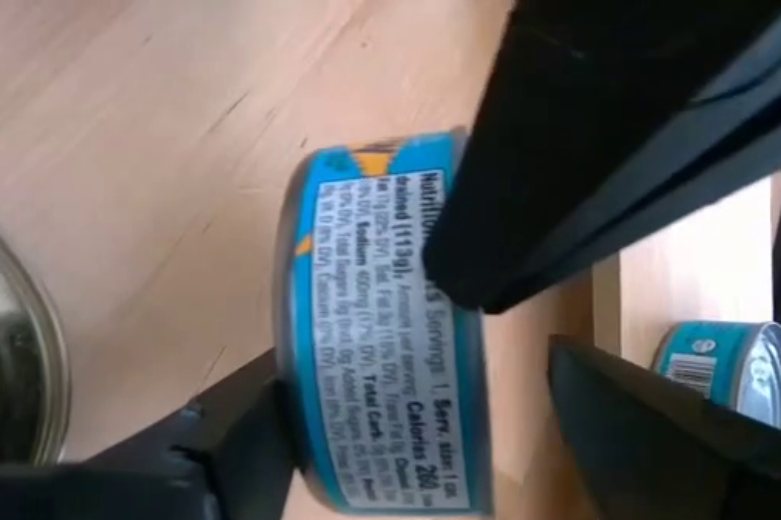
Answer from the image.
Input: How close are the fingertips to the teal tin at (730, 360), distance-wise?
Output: roughly 6.3 inches
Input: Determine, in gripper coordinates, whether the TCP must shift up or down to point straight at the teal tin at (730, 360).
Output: down
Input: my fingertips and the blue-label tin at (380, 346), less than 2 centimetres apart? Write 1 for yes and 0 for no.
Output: 0
